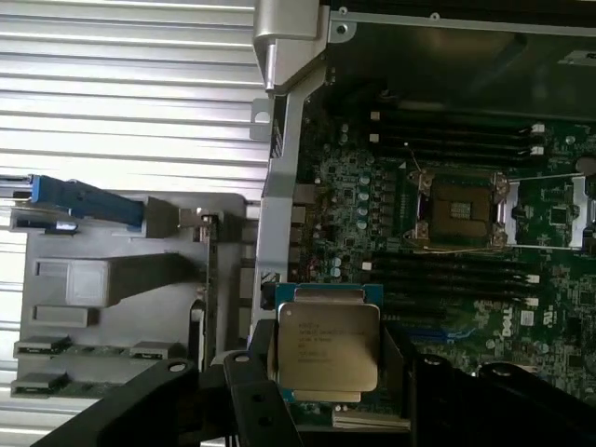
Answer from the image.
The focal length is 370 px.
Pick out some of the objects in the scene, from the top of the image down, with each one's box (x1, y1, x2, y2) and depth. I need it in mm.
- open metal computer case: [252, 0, 596, 325]; 239 mm
- green computer motherboard: [290, 104, 596, 404]; 341 mm
- black RAM slot: [371, 109, 532, 137]; 346 mm
- black RAM slot: [370, 123, 544, 149]; 344 mm
- black RAM slot: [378, 133, 533, 156]; 344 mm
- black RAM slot: [370, 143, 543, 168]; 345 mm
- metal CPU socket: [405, 169, 509, 249]; 343 mm
- black RAM slot: [372, 251, 531, 274]; 340 mm
- black RAM slot: [372, 260, 527, 280]; 338 mm
- black RAM slot: [370, 265, 537, 287]; 339 mm
- black RAM slot: [371, 270, 536, 290]; 339 mm
- black RAM slot: [372, 276, 536, 296]; 339 mm
- black RAM slot: [384, 282, 527, 303]; 340 mm
- metal CPU socket: [278, 302, 380, 393]; 142 mm

